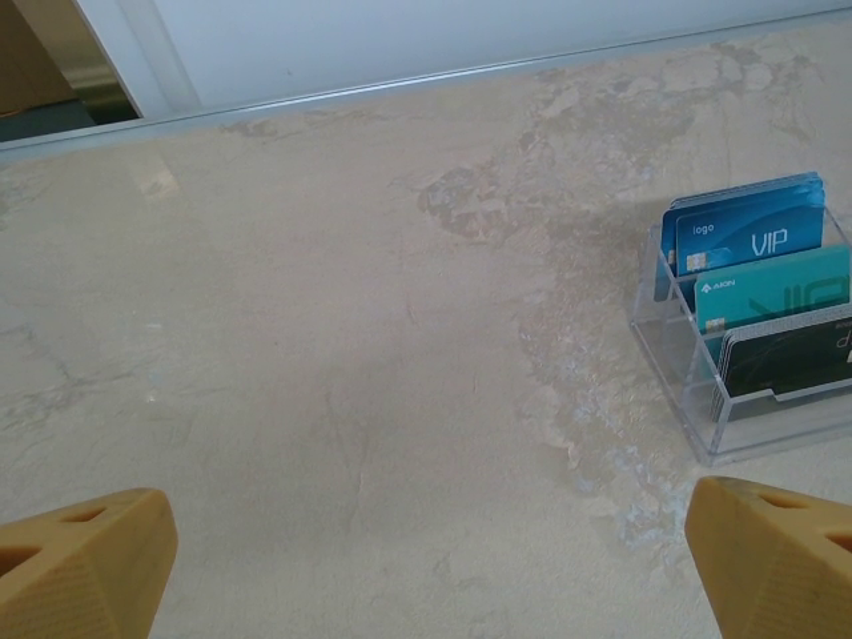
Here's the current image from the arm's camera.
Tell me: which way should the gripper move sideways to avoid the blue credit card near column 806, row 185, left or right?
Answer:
left
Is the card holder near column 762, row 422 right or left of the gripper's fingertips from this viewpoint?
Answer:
right
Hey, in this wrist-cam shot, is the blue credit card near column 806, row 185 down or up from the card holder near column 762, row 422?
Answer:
up
